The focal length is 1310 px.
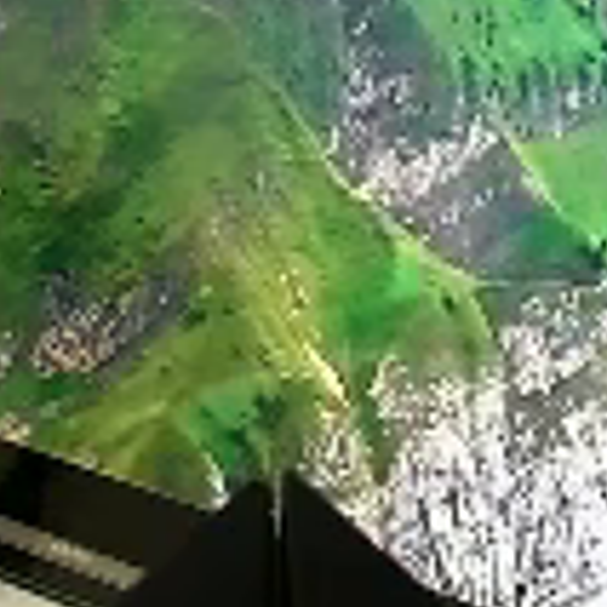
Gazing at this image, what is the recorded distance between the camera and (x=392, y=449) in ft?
1.975

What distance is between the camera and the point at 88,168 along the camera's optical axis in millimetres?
679

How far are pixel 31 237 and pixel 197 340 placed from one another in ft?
0.369

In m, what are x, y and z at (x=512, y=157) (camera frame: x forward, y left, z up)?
(0.605, -0.095, 0.066)

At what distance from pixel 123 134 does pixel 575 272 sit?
24.2cm

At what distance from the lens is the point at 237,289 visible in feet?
2.099

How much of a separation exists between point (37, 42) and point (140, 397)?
20.4 centimetres

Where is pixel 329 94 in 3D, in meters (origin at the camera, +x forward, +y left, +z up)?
(0.641, -0.012, 0.101)

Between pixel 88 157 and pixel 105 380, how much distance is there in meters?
0.118

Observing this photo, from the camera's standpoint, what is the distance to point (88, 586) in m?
0.642

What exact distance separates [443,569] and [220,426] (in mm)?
127

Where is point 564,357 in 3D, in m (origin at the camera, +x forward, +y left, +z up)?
(0.582, -0.114, -0.024)

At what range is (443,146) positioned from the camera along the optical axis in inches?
24.30

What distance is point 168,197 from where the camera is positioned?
0.661 meters

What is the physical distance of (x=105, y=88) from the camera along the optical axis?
683mm

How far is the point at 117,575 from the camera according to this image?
2.091 ft

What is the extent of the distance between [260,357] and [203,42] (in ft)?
0.544

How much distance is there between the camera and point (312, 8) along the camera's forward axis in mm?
650
